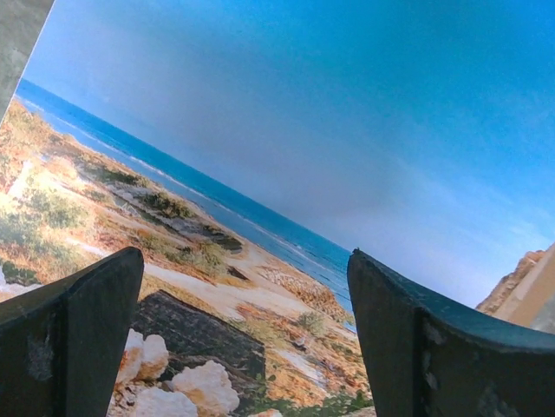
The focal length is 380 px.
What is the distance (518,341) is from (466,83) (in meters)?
0.17

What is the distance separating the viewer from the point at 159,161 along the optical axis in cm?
17.4

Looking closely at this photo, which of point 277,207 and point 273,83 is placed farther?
point 277,207

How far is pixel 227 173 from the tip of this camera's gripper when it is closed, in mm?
52

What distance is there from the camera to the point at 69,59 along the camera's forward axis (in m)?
0.15

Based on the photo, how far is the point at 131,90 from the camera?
161mm

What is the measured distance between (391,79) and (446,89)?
1.25 inches

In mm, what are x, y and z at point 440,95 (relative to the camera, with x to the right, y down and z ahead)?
(84, -58, 197)

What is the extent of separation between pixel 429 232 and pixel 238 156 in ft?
0.40

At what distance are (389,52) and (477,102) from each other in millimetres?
59

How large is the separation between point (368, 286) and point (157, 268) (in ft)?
0.37

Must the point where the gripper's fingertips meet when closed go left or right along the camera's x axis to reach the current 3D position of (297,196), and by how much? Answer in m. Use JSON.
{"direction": "right", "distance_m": 0.024}

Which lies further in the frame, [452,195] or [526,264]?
[526,264]

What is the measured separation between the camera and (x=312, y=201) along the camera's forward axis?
20.1 cm

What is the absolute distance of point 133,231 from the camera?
181 millimetres

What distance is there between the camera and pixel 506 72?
20.2cm

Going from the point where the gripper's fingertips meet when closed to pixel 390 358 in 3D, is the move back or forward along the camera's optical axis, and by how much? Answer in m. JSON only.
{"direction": "back", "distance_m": 0.046}

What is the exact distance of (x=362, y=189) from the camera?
0.20 metres

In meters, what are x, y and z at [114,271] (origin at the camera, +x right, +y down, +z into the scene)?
(-0.053, 0.020, 0.117)

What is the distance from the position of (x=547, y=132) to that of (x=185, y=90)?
20.4cm

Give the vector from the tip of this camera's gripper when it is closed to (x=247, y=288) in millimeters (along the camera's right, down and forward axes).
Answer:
(-3, 26, 59)

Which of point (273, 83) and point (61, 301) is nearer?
point (61, 301)

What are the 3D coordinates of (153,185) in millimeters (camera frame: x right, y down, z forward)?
(-59, -11, 177)

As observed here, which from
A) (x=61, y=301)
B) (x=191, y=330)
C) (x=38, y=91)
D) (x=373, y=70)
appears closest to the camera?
(x=61, y=301)

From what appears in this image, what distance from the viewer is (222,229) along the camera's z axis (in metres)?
0.19

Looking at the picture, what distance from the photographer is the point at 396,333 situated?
9.8 centimetres

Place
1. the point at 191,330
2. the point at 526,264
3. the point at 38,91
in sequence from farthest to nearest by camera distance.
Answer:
the point at 526,264 > the point at 191,330 > the point at 38,91
